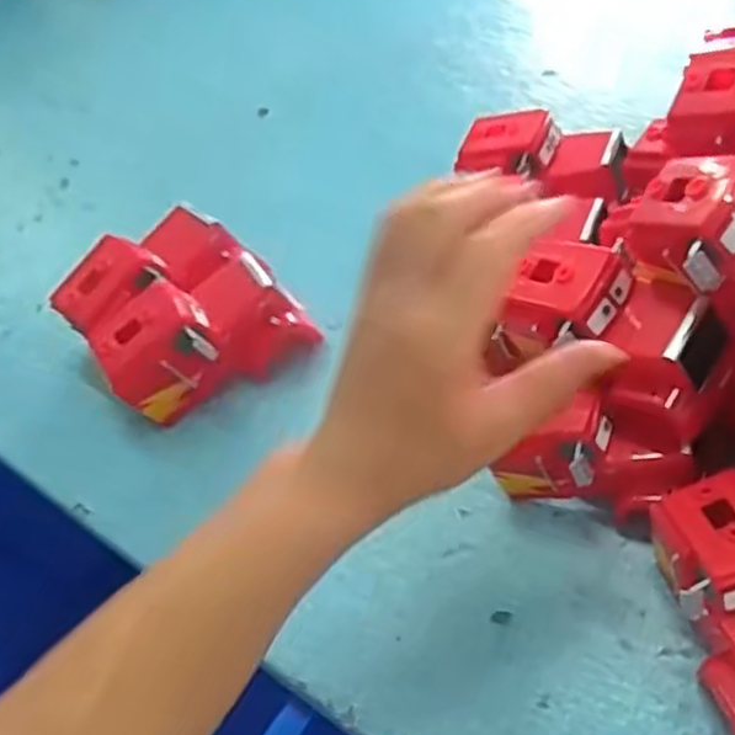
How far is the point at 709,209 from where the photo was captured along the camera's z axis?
34.8 cm

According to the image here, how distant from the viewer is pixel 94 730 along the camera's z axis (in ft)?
1.083

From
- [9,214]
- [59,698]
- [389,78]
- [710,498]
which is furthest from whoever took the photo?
[389,78]

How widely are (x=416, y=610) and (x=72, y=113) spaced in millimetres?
630

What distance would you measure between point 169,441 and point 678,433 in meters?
0.334

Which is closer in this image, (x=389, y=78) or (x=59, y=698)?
(x=59, y=698)

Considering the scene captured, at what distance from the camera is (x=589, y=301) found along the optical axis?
404mm

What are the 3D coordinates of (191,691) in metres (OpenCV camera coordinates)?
(-0.066, 0.132, 0.350)

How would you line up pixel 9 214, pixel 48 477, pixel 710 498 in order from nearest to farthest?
pixel 710 498 < pixel 48 477 < pixel 9 214

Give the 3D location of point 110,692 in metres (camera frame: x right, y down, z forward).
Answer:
(-0.091, 0.123, 0.333)

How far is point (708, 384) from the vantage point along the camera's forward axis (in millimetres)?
397

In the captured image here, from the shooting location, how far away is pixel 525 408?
34.5 centimetres

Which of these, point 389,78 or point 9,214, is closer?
point 9,214

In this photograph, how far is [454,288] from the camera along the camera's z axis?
13.49 inches

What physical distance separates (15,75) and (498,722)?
81.7cm

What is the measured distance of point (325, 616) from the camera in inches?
17.81

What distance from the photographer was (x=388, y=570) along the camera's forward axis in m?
0.461

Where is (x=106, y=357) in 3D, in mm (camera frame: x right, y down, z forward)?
(-147, -2, 554)

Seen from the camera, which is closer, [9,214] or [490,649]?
[490,649]

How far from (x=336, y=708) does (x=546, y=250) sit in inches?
10.29

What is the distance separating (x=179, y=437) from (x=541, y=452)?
0.259 meters

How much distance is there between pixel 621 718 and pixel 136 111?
691 mm

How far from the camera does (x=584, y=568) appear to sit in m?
0.430
